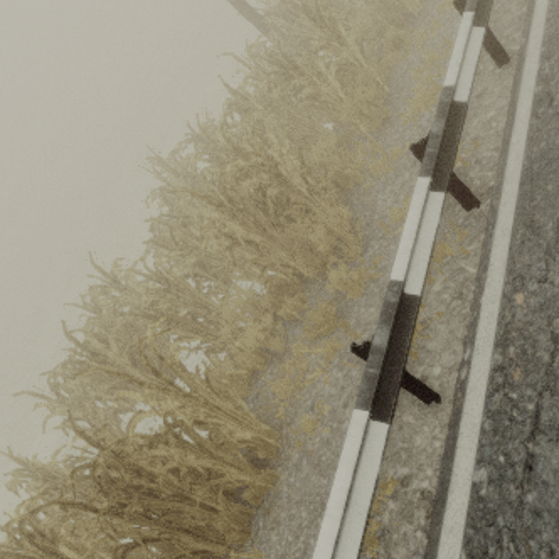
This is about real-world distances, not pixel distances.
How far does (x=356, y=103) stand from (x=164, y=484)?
535cm

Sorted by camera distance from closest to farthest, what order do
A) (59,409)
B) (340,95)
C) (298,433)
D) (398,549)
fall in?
1. (398,549)
2. (298,433)
3. (340,95)
4. (59,409)

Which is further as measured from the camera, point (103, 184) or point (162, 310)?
point (103, 184)

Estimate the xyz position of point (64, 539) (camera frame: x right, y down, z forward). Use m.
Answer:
(-1.81, 2.21, 4.63)

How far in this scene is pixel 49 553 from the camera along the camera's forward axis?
15.8 ft

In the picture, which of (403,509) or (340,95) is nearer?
(403,509)

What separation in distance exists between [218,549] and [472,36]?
17.5 feet

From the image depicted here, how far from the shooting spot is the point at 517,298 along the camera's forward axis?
3815 mm

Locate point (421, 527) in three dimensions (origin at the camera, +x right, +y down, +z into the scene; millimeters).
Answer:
(964, 1677, 3566)

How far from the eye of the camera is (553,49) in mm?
5088

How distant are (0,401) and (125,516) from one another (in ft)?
54.0

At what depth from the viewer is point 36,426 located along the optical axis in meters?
13.7

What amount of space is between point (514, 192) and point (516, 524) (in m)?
2.66

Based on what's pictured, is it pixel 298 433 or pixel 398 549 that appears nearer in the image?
pixel 398 549

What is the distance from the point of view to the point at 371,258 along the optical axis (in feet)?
19.0

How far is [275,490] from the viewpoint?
491 centimetres

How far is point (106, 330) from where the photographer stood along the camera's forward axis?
801 centimetres

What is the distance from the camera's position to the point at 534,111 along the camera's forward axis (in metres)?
4.81

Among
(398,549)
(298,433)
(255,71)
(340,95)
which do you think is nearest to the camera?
(398,549)

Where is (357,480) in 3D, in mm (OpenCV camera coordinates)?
(469, 1197, 3160)
